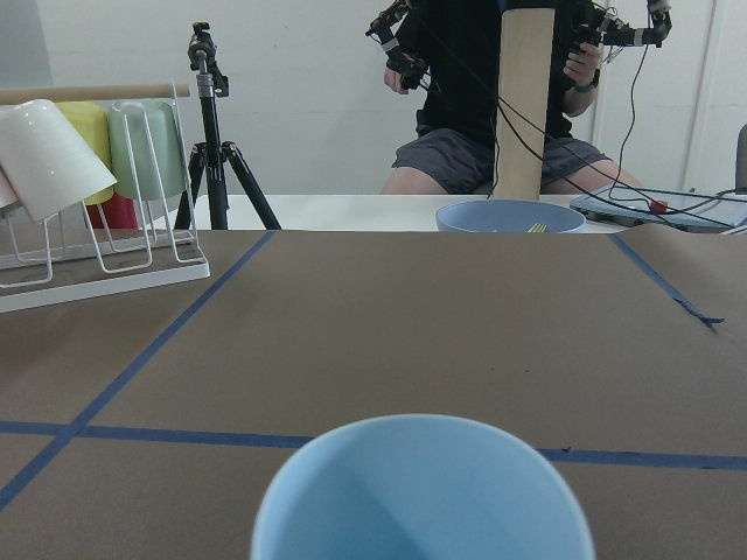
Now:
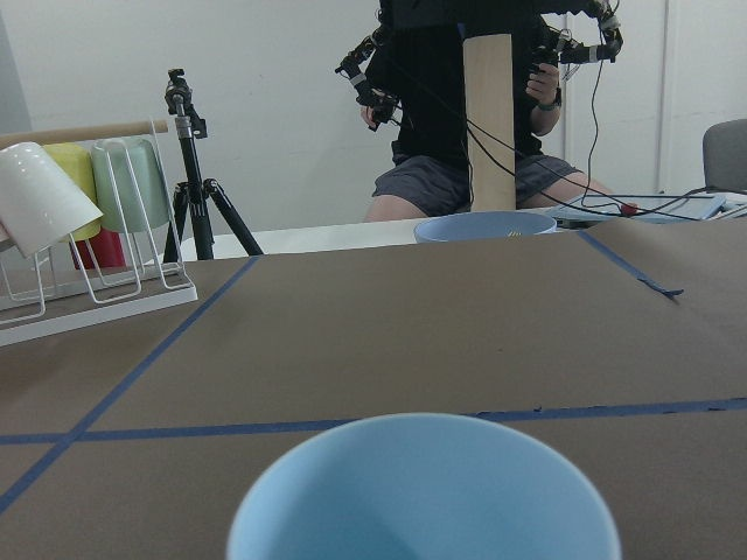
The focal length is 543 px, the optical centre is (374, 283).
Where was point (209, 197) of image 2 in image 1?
[227, 161]
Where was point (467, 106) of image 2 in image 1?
[500, 83]
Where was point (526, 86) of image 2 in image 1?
[564, 66]
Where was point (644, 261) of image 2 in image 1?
[680, 278]
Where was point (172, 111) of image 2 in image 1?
[194, 67]
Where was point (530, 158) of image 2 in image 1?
[558, 140]
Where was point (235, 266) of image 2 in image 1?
[250, 240]
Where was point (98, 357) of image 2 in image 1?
[104, 335]
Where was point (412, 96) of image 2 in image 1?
[442, 64]
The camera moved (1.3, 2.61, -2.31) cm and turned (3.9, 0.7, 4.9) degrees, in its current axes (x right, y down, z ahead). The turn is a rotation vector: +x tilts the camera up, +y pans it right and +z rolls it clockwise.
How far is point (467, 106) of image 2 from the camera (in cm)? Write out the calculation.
In image 1: (500, 83)
Lens distortion: small
Without the rotation = (500, 83) rotated by (-3.9, -0.7, -4.9) degrees = (475, 115)
Parallax in y = 115 - 106 = 9 px, too small to triangulate
Estimated depth: about 120.3 cm
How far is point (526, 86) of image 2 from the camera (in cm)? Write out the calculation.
In image 1: (564, 66)
Lens distortion: small
Without the rotation = (564, 66) rotated by (-3.9, -0.7, -4.9) degrees = (535, 94)
Parallax in x = 535 - 526 = 9 px, too small to triangulate
Estimated depth: about 139.1 cm
